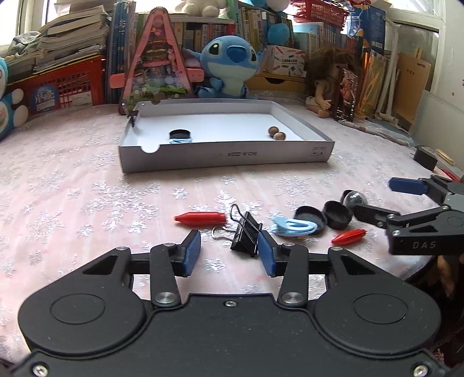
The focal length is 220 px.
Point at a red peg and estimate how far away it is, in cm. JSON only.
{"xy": [200, 217], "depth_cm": 18.6}
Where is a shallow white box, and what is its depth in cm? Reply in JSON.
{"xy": [226, 158], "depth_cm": 26.7}
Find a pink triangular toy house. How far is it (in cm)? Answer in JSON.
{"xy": [156, 67], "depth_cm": 42.5}
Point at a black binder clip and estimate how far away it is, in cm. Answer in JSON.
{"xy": [246, 233], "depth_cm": 16.9}
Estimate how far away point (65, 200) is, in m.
0.186
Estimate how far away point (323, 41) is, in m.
0.600
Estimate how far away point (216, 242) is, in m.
0.176
